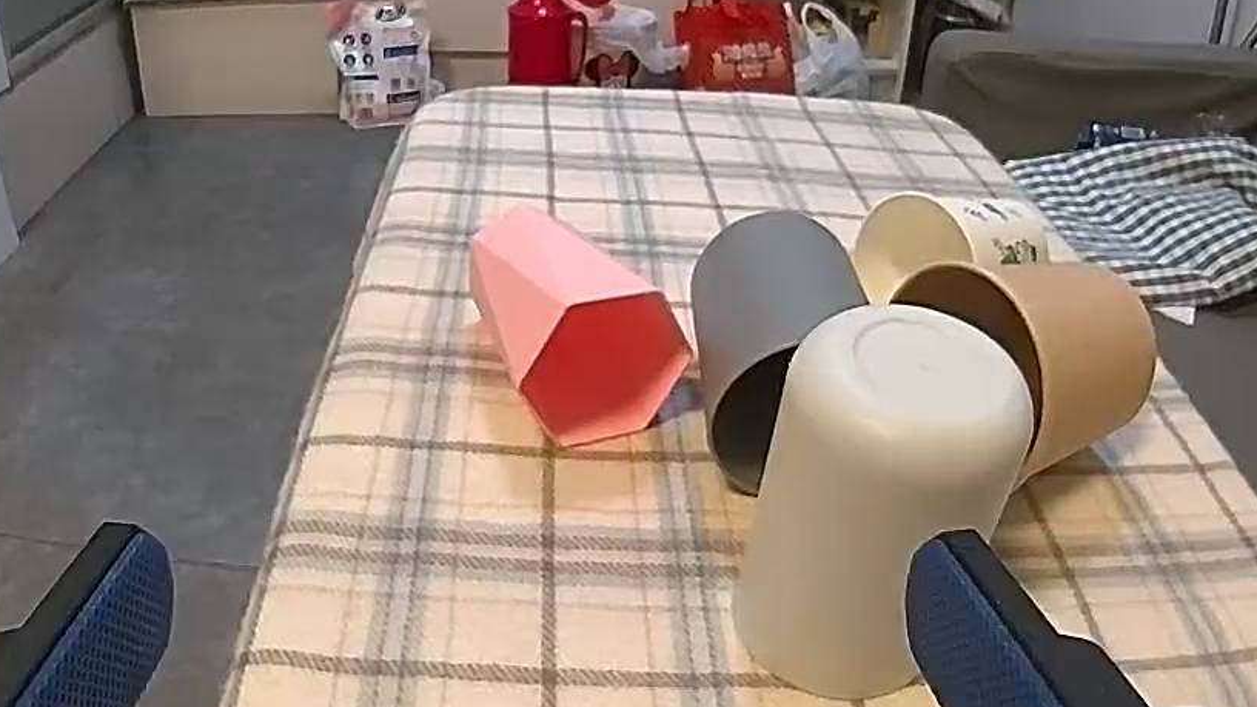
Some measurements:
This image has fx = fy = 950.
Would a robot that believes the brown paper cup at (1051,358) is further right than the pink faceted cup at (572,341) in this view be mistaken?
no
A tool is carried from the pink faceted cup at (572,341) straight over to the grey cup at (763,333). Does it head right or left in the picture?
right
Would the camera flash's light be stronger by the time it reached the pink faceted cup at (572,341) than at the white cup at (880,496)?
no
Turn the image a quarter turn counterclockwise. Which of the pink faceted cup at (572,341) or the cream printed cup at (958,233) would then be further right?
the pink faceted cup
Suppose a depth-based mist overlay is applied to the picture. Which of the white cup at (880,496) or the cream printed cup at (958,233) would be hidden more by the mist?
the cream printed cup
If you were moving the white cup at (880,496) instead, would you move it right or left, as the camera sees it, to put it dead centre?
left
